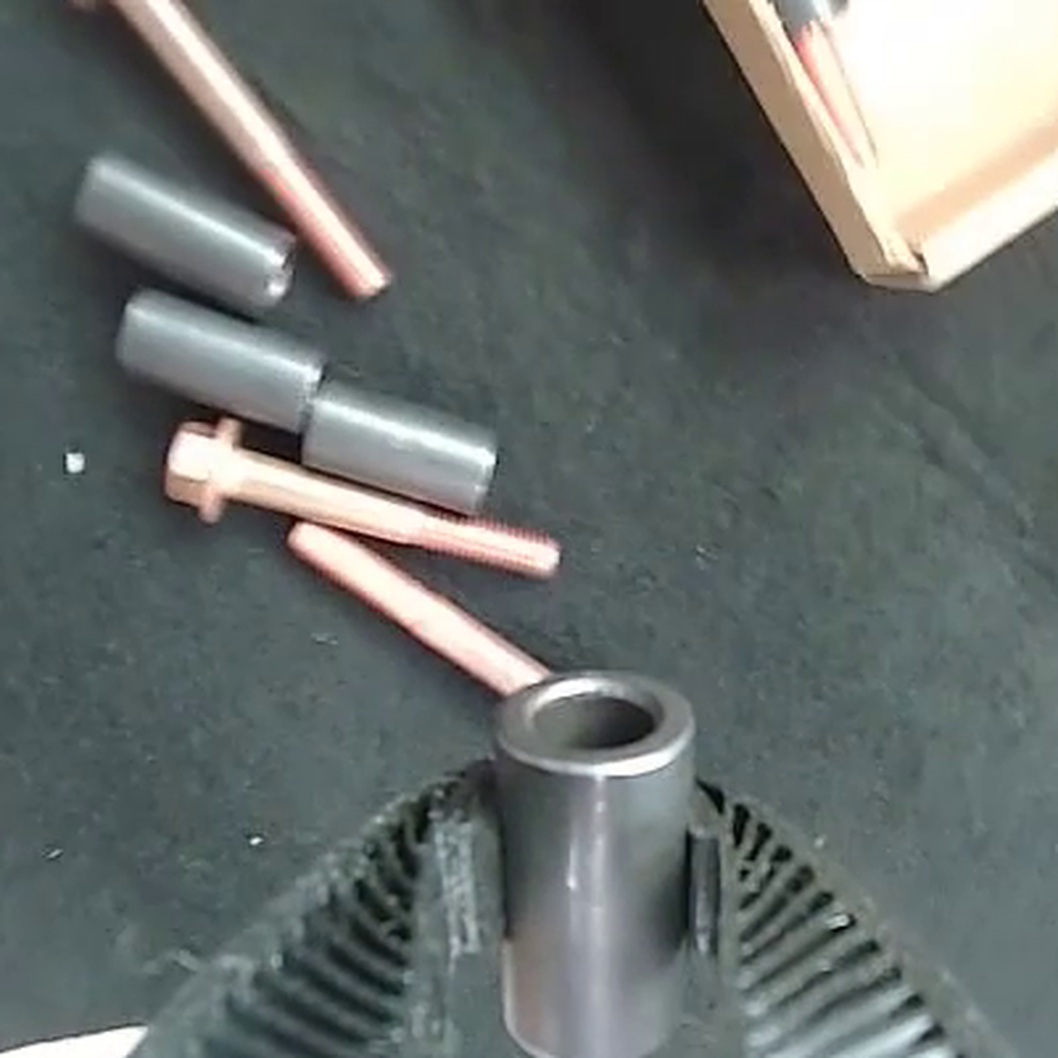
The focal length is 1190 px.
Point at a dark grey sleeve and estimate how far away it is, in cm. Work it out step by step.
Position in the image: (594, 911)
Edge pixels: (506, 873), (688, 867)
Size in the image = sqrt((688 - 506)^2 + (873 - 867)^2) = 182 px
Real size: about 1.8 cm
Depth = focal length * real size / size in the image = 1190 * 1.8 / 182 = 11.8 cm
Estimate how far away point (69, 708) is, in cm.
25.4
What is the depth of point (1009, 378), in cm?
25.6
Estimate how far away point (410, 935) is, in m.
0.103
